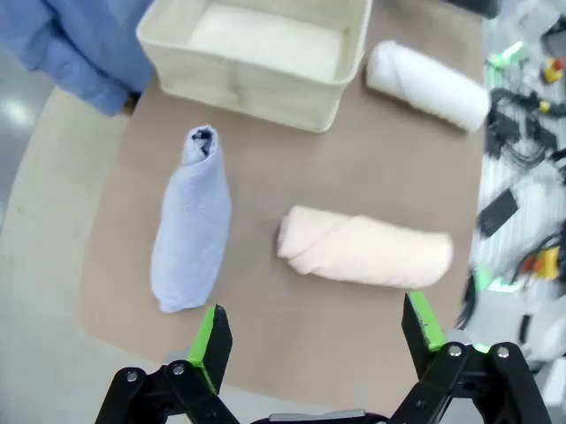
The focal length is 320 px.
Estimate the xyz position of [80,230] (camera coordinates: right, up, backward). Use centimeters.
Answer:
(-92.0, -6.8, -126.7)

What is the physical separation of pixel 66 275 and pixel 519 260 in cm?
170.3

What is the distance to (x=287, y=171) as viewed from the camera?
46.6 centimetres

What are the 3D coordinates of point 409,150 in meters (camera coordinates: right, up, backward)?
(0.208, 0.107, -0.489)

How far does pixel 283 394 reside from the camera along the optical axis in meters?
0.426

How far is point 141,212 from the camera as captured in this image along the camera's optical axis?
43.9cm

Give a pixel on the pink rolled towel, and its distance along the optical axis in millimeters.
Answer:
(364, 248), 381 millimeters

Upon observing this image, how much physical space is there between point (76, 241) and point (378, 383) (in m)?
1.376

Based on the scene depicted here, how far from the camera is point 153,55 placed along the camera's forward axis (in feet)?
1.179

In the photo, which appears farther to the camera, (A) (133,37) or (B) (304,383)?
(A) (133,37)

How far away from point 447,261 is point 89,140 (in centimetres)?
156.3

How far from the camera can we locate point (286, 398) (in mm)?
426

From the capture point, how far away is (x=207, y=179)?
0.282 meters

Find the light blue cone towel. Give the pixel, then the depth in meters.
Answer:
(190, 220), 0.313 meters

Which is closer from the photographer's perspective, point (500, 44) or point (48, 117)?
point (500, 44)

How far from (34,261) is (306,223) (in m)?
1.514

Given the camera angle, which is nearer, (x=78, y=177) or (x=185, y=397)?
(x=185, y=397)

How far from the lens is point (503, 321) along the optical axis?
48.4 cm

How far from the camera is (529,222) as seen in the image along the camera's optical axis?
0.652 m
